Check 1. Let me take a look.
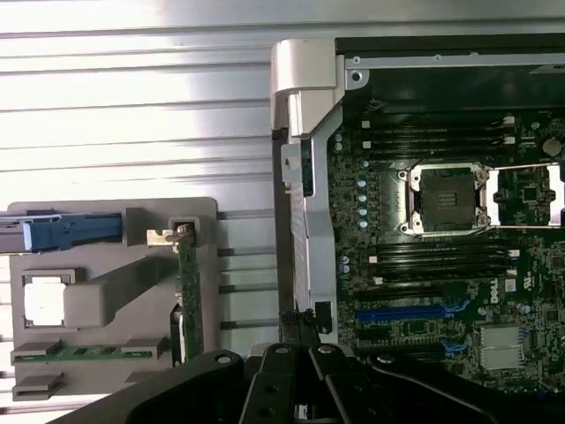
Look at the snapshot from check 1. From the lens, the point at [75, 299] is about 23 cm away.
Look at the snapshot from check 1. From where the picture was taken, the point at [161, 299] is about 37 cm away.
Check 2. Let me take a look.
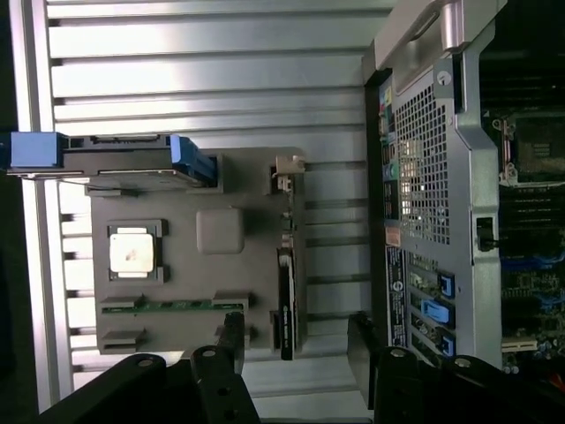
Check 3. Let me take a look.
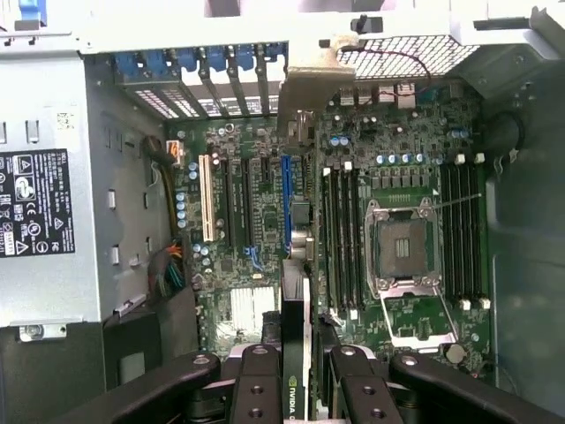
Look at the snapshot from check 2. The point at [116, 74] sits 36 cm from the camera.
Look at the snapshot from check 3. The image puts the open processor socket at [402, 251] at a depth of 36 cm.
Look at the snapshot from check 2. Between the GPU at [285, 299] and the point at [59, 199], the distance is 26 cm.
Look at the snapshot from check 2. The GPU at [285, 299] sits 29 cm from the camera.
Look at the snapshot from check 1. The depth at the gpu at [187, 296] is 30 cm.
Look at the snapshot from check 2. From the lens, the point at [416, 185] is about 28 cm away.
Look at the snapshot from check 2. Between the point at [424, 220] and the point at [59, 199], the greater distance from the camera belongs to the point at [59, 199].
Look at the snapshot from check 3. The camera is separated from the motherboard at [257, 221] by 36 cm.
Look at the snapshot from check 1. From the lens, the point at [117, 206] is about 37 cm away.
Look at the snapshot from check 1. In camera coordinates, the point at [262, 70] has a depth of 37 cm.
